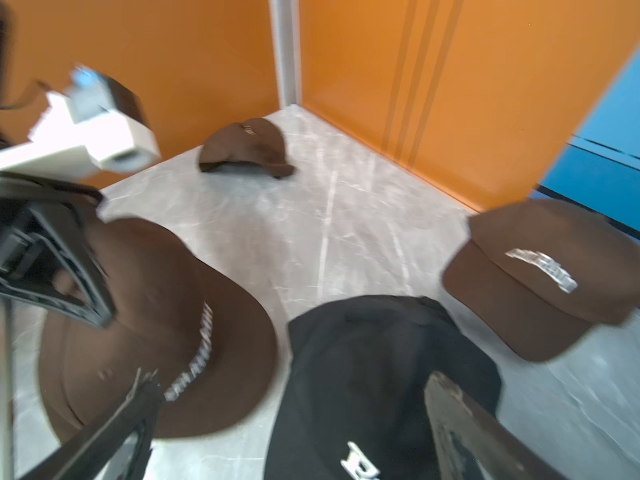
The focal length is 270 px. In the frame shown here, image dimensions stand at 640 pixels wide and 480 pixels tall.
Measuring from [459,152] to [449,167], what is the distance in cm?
3.4

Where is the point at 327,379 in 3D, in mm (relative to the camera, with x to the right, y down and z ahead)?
(6, 119, 251)

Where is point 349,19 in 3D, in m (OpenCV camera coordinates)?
(0.056, -0.405, 0.531)

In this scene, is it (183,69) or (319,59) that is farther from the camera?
(319,59)

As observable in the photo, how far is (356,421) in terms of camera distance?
0.705 feet

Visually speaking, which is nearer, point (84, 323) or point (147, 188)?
point (84, 323)

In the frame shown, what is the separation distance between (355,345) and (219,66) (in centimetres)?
65.9

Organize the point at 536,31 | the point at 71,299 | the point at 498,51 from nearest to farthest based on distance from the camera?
the point at 71,299 < the point at 536,31 < the point at 498,51

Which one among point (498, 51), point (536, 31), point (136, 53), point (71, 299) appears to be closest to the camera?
point (71, 299)

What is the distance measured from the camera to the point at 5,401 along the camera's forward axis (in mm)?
304

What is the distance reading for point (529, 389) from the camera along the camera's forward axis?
13.42 inches

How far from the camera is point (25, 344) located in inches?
13.55

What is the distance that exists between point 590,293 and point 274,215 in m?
0.441

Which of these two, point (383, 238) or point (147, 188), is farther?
point (147, 188)

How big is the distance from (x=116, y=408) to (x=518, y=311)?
41.9cm

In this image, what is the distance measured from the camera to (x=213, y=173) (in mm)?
574

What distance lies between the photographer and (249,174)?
0.572 metres

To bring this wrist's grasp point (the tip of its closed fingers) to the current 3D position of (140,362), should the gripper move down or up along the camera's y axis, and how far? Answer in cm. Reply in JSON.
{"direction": "down", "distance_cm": 3.0}

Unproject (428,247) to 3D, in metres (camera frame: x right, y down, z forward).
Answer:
(0.173, 0.010, 0.461)

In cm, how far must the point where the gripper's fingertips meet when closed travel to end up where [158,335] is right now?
13.8

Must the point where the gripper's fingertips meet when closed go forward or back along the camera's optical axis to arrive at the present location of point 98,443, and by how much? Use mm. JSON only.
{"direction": "back", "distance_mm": 34}

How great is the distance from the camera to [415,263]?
441mm

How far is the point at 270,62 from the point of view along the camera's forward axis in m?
0.695

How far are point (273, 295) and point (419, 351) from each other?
0.797ft

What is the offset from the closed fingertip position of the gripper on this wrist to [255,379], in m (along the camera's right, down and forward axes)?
(-0.064, 0.096, 0.201)

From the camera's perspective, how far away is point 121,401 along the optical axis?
74 mm

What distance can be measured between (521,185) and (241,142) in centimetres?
46.8
